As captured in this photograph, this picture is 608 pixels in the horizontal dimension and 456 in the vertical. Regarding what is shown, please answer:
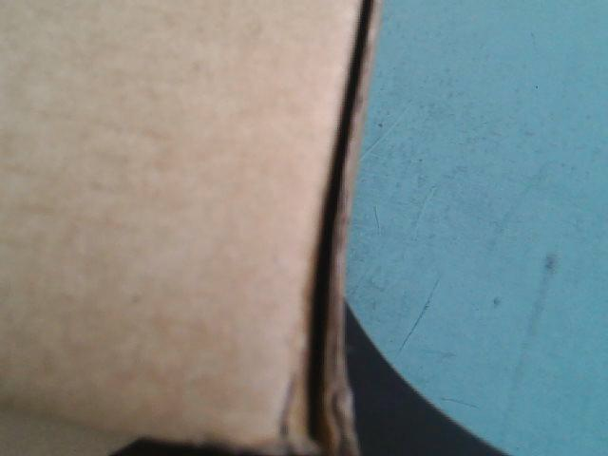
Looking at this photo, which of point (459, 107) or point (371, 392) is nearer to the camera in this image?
point (371, 392)

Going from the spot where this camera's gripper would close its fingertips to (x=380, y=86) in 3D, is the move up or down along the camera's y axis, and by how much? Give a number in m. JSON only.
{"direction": "up", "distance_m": 0.105}

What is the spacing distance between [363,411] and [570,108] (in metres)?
0.28

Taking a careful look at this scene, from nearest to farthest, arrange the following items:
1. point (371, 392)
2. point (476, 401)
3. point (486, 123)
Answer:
point (371, 392) < point (476, 401) < point (486, 123)

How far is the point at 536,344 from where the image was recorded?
24.4 cm

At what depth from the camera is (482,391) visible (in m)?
0.24

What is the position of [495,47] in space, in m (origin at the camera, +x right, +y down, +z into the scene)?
(0.121, -0.100, 0.298)

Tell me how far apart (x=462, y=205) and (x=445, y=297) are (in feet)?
0.17

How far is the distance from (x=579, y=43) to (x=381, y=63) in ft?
0.42

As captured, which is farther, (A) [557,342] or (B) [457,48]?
(B) [457,48]

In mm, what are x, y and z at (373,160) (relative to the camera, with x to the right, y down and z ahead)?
(41, -27, 272)

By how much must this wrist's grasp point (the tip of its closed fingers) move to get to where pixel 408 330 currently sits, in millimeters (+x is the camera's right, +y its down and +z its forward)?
(54, 32, 122)

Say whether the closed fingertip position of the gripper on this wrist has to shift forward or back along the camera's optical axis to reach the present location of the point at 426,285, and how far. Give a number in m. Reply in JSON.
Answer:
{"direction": "forward", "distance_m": 0.129}

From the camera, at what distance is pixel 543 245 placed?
10.24 inches

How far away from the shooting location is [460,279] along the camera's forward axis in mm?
253

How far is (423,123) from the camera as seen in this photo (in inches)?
11.04

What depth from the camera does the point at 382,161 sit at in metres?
0.27

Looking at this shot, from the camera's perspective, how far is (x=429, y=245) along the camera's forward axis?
0.26 m

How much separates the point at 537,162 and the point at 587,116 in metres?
0.05

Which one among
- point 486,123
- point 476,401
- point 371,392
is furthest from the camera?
point 486,123

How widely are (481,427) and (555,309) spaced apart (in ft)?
0.24

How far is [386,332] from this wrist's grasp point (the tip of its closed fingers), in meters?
0.13

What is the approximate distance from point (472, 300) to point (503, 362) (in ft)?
0.11

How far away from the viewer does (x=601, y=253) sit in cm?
26.0

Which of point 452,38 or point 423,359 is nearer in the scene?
point 423,359

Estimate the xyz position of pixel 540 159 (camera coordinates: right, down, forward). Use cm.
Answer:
(13.8, -2.7, 27.6)

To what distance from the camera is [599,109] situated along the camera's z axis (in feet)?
0.94
